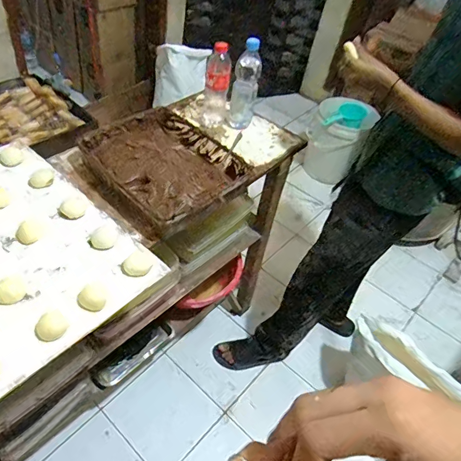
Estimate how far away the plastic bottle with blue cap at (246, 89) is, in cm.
107.4
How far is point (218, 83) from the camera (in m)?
1.076
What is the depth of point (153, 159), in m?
0.951
